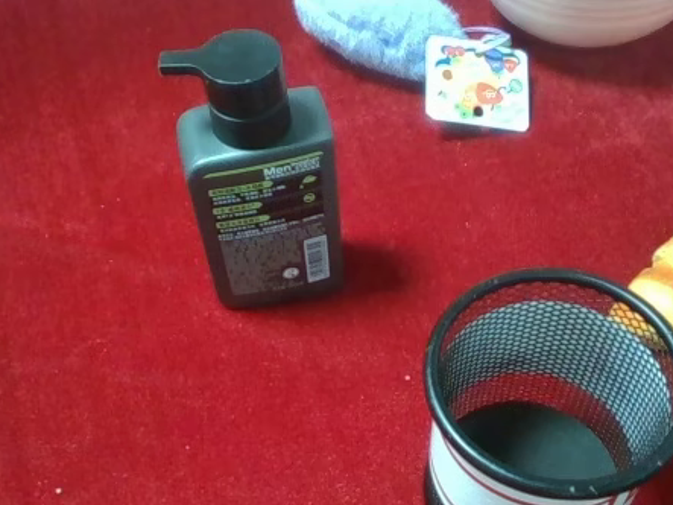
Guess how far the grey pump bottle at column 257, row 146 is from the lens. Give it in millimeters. The grey pump bottle at column 257, row 146 sits about 378 millimeters away.
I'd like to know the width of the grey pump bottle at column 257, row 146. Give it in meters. My estimate is 0.062 meters.
